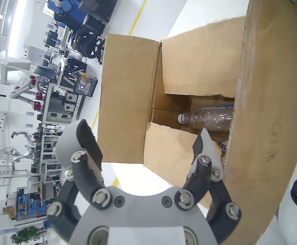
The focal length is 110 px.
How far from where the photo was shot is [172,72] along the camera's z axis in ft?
0.847

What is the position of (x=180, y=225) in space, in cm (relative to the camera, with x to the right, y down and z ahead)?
(1.8, 5.2, 5.4)

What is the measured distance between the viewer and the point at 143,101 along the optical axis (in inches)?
10.87

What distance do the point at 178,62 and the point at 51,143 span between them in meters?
5.714

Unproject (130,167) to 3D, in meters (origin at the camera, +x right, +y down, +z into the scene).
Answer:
(-0.071, 0.224, 0.571)

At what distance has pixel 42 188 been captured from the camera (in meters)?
3.887

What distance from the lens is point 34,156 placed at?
3.894m

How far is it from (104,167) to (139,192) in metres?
1.715

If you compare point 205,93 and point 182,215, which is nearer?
point 182,215

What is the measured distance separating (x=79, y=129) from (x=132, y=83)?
0.651ft

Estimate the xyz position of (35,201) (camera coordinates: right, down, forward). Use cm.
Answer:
(-439.6, 312.6, 400.0)

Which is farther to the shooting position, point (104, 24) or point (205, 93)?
point (104, 24)

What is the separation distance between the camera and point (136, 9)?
6.280ft

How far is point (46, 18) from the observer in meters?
4.092

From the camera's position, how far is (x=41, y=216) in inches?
163.73

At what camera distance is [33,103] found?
286.0cm

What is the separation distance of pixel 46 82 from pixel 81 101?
3.122 feet

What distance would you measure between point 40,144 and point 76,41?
407.4 cm

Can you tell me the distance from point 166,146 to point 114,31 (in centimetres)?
319.0

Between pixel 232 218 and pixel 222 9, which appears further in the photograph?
pixel 222 9

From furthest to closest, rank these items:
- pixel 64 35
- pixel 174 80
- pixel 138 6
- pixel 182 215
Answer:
pixel 64 35, pixel 138 6, pixel 174 80, pixel 182 215

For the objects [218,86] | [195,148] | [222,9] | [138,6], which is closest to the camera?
[195,148]

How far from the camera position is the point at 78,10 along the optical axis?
2741 mm
